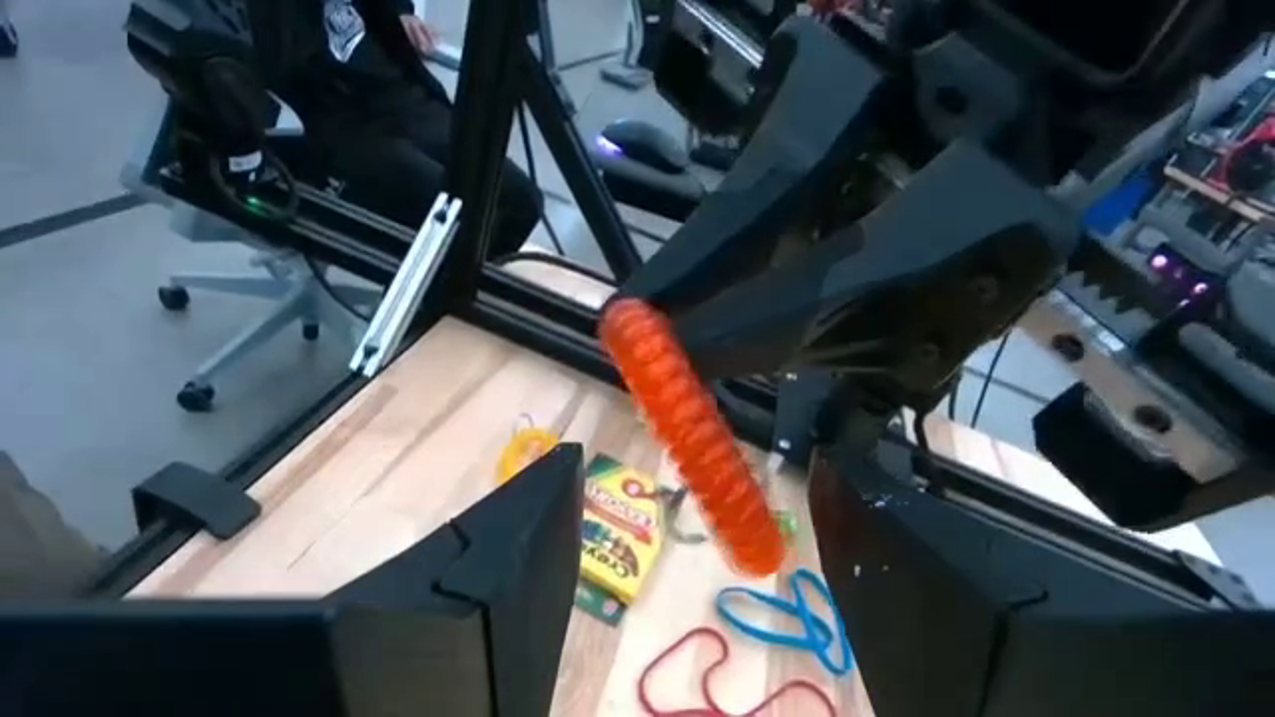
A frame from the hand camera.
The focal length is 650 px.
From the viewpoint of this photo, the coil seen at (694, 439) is 0.102 m away.
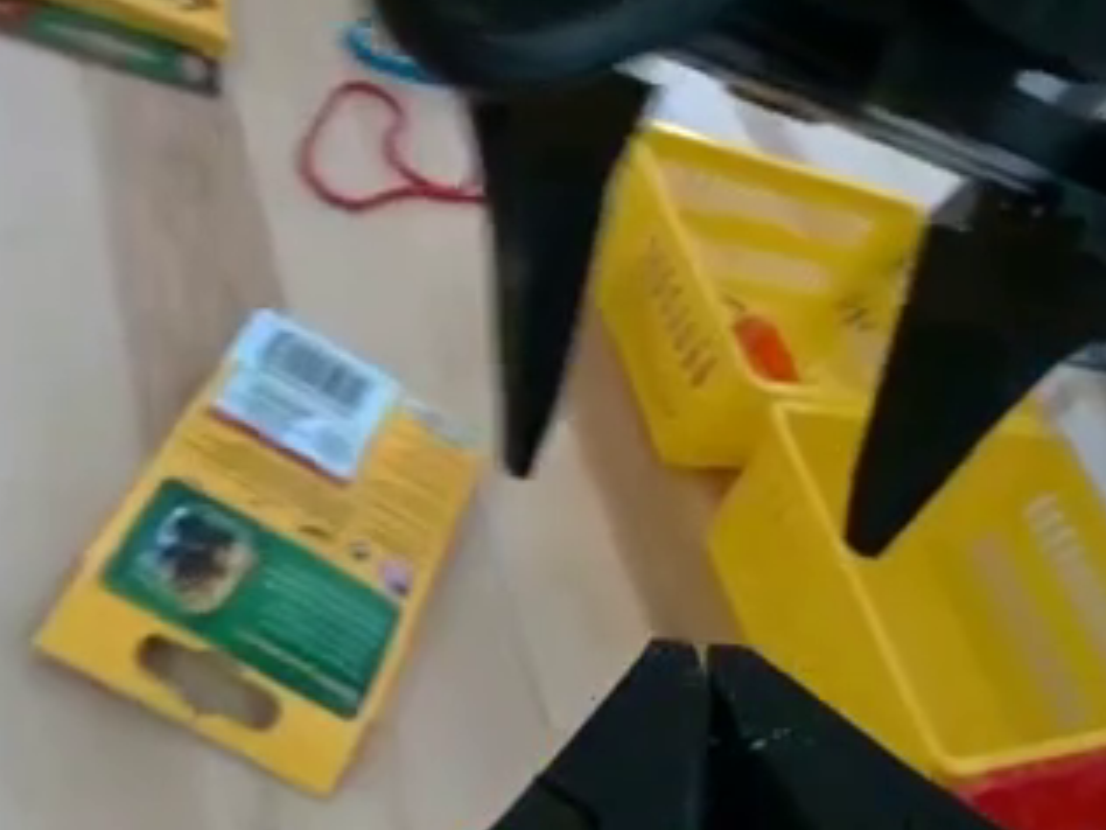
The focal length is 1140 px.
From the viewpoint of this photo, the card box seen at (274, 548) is 0.259 m away.
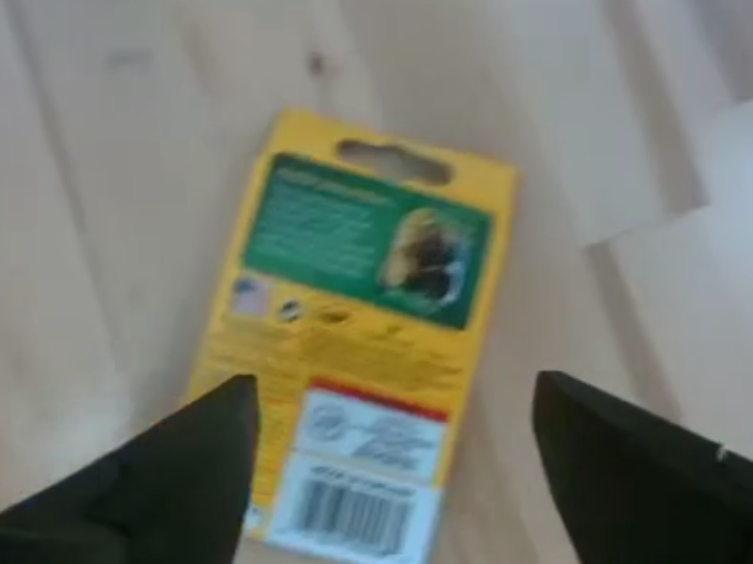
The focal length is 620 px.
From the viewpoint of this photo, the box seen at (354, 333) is 0.161 m away.
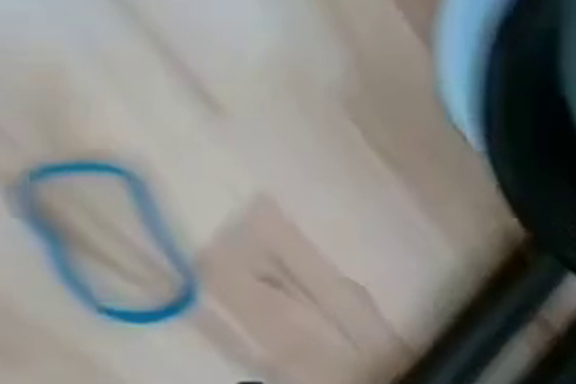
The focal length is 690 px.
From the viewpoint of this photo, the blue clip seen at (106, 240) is 0.242 m away.
